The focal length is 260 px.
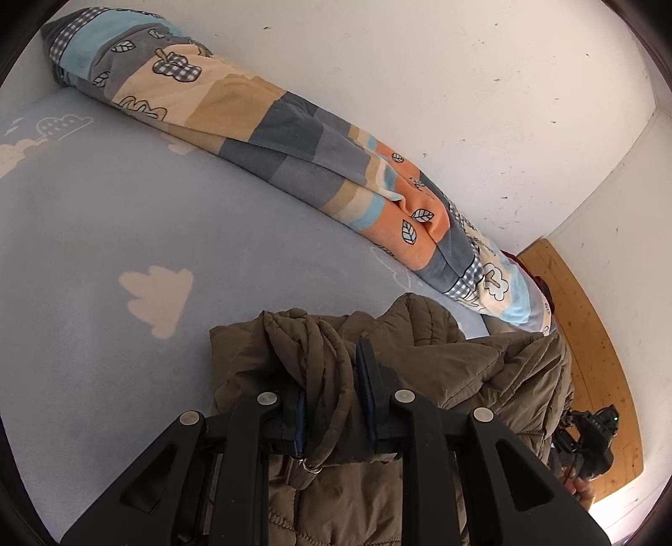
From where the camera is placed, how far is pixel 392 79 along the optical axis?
0.641 meters

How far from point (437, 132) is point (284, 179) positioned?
67.6cm

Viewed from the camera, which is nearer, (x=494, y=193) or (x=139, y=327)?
(x=139, y=327)

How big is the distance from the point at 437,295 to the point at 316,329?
0.574m

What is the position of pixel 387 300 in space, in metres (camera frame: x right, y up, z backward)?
(0.094, -0.035, -0.460)

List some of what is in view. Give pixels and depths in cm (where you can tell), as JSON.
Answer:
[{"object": "olive quilted jacket", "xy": [441, 369]}, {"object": "wooden headboard", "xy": [589, 336]}, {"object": "rolled patchwork blanket", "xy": [294, 147], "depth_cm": 39.7}, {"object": "blue cloud-print bed", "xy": [106, 218]}]

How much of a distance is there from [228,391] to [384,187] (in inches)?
19.17

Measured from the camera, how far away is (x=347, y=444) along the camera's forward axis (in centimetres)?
8.1

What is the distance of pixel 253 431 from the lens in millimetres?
61

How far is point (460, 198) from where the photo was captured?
3.155 ft

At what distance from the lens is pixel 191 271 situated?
246 mm

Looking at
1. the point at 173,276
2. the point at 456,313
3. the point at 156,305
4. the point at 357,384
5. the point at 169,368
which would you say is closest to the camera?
the point at 357,384

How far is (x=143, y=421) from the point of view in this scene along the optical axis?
134 mm

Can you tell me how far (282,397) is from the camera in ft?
0.269

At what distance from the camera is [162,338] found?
18.6 centimetres

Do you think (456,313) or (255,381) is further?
(456,313)

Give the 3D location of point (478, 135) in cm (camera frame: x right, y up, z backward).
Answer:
(54.0, 55.3, -75.5)

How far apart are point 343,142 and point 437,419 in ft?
1.632
